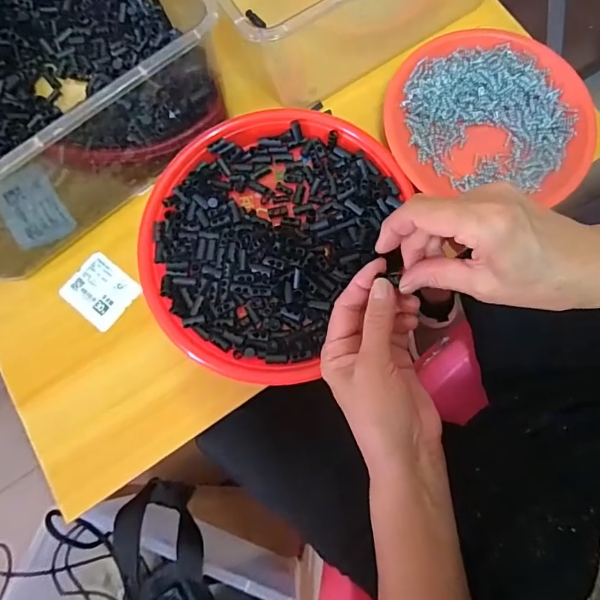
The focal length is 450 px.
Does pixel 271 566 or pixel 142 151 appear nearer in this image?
pixel 142 151

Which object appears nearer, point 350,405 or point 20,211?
point 350,405

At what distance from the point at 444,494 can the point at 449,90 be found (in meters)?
0.342

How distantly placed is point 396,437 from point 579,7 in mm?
1109

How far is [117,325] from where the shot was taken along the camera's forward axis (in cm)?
43.1

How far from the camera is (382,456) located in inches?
11.48

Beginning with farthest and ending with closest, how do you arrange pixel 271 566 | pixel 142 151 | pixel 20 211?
pixel 271 566 → pixel 20 211 → pixel 142 151

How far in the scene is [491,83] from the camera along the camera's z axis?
384 millimetres

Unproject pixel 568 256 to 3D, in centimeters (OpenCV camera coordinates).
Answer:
(15.0, -2.4, 22.8)

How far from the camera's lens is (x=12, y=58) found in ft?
1.472

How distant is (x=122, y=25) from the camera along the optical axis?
1.445ft

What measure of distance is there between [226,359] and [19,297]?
208mm

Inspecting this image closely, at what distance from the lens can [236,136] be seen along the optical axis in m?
0.412

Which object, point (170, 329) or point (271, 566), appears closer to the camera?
point (170, 329)

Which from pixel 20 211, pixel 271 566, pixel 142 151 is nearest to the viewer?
pixel 142 151

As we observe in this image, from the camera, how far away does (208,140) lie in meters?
0.407

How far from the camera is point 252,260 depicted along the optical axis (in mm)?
397

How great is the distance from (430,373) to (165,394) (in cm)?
32.1

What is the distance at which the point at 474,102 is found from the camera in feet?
1.282

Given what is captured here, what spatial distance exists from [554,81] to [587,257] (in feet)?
0.842

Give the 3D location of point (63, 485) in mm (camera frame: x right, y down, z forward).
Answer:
(-184, 142, 414)

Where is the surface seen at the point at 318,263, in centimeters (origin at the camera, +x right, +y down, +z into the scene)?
(2.0, -3.6, 39.7)

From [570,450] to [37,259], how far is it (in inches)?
18.44
